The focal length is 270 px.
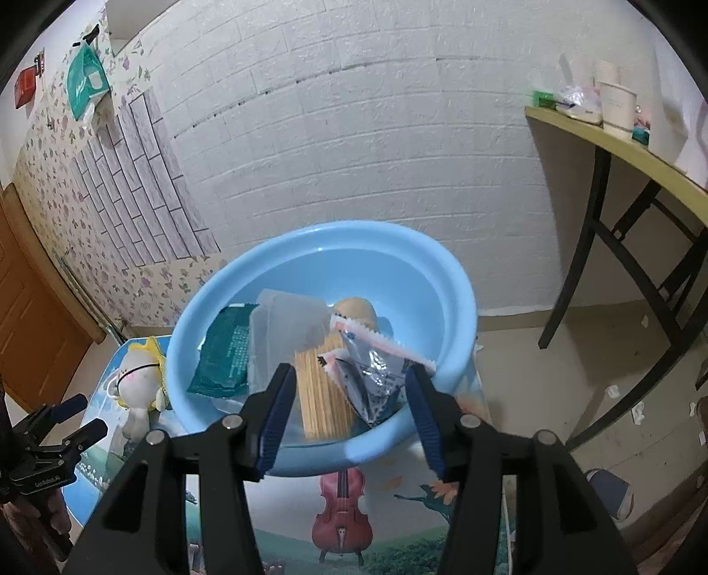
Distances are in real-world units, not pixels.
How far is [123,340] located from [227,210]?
106.2cm

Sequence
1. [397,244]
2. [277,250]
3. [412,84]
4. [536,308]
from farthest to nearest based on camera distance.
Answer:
[536,308] > [412,84] > [277,250] > [397,244]

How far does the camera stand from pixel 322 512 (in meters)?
0.159

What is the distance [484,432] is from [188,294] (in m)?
1.142

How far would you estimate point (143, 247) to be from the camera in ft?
2.669

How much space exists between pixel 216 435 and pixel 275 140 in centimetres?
64.2

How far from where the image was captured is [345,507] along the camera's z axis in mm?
161

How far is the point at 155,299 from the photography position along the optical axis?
3.362ft

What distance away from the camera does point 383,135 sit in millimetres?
513

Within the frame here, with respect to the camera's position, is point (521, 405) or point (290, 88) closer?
point (290, 88)

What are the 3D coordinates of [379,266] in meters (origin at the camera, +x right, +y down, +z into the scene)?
(0.029, -0.032, 0.280)

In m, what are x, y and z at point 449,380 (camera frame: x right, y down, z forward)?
(0.051, 0.043, 0.131)

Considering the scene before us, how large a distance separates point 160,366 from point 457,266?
32.9 cm

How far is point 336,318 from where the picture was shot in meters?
0.149

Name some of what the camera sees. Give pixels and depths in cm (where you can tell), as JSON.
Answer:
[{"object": "grey snack packet", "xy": [376, 376], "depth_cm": 13.9}, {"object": "clear plastic box", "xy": [283, 327]}, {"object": "light blue basin", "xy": [460, 319], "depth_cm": 16.1}, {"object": "side table", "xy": [620, 146]}, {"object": "dark green packet", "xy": [226, 354], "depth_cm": 17.4}, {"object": "white sunflower plush", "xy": [137, 381], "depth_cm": 22.9}]

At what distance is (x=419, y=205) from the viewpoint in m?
0.618

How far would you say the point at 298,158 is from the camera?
0.571 m

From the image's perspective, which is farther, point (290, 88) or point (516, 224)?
point (516, 224)
